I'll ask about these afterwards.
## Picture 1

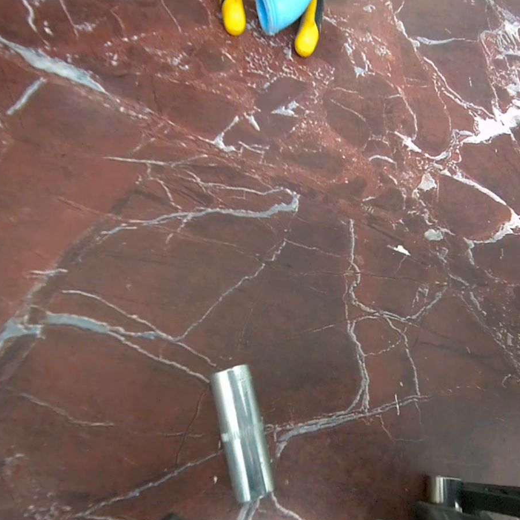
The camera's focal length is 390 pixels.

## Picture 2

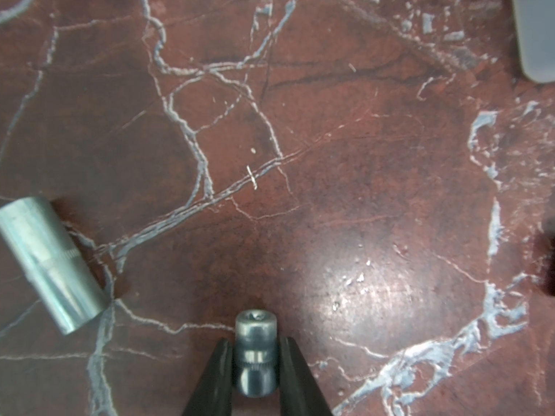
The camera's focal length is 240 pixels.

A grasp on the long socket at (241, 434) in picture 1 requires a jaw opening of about 16 millimetres.
